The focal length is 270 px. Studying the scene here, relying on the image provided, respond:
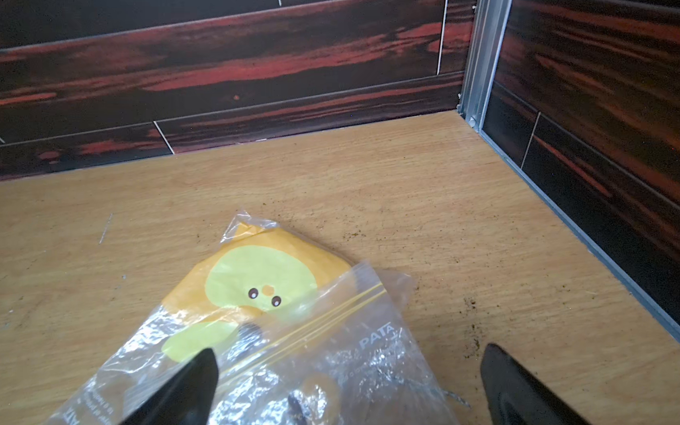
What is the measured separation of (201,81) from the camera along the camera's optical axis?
396 millimetres

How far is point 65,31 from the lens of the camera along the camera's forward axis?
1.124 feet

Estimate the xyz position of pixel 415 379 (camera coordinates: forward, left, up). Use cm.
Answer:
(16.7, -4.7, -9.5)

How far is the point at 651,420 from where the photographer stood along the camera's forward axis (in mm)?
142

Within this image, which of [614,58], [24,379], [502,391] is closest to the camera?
[502,391]

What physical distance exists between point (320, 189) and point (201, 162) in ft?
0.650

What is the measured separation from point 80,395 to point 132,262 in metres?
0.113

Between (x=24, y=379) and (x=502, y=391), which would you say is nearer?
(x=502, y=391)

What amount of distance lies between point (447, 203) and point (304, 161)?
0.188 metres

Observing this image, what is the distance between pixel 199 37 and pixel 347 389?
42.4cm

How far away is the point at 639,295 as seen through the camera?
231mm

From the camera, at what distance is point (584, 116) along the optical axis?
0.273 m

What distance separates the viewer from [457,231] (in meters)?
0.245

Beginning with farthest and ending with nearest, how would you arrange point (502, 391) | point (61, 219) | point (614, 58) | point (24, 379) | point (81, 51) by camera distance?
1. point (81, 51)
2. point (61, 219)
3. point (614, 58)
4. point (24, 379)
5. point (502, 391)

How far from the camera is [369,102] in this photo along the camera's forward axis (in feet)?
1.445

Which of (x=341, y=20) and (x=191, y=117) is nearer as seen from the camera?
(x=341, y=20)

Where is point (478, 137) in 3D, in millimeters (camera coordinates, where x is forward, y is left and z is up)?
(352, -182, 92)

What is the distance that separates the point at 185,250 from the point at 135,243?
0.063m

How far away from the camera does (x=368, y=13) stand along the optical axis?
1.197 feet

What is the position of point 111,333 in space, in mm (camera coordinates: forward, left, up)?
(217, 180, -89)

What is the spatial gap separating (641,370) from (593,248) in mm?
152

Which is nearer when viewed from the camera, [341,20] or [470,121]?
[341,20]

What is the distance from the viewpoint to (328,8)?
1.169ft
